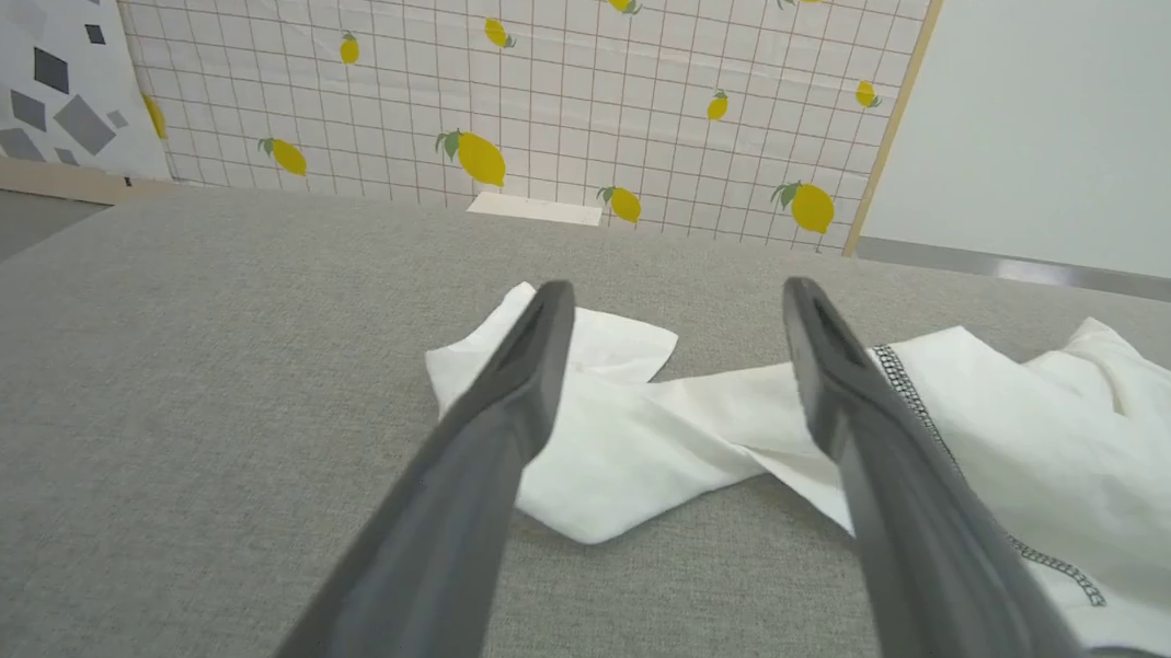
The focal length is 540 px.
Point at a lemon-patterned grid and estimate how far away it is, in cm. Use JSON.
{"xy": [552, 24], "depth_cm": 83.9}
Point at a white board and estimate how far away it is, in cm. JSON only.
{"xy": [1131, 131], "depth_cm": 106.3}
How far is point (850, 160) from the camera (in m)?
0.933
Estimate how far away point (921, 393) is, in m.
0.232
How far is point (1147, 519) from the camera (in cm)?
20.8
